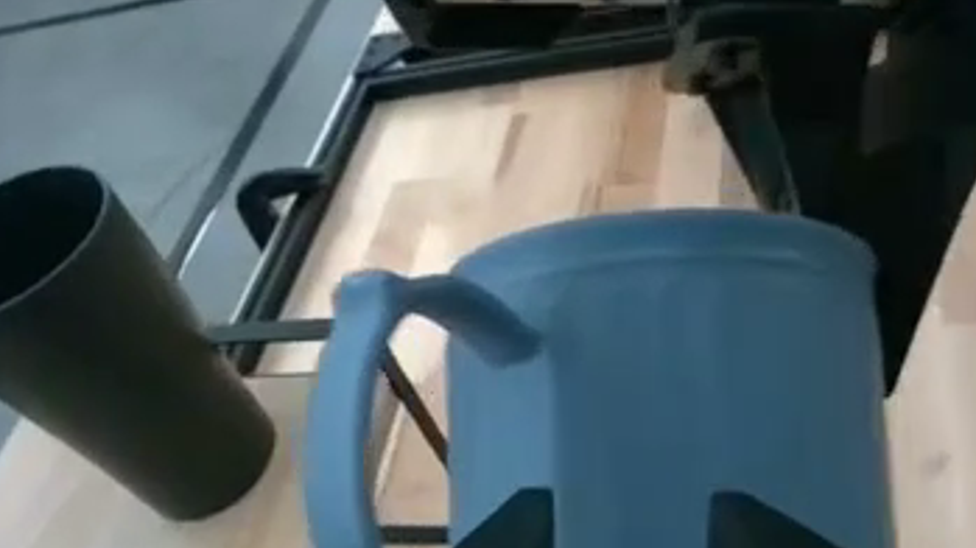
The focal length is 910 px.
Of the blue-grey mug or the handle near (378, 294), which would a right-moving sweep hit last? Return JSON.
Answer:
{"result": "the blue-grey mug"}
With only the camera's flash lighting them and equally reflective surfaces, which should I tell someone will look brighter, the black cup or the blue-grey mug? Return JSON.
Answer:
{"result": "the blue-grey mug"}
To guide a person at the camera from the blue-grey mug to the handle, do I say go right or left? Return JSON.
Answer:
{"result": "left"}
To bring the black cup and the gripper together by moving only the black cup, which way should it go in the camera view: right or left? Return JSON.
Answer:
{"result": "right"}
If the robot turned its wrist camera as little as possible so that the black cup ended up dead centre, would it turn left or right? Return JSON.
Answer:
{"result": "left"}
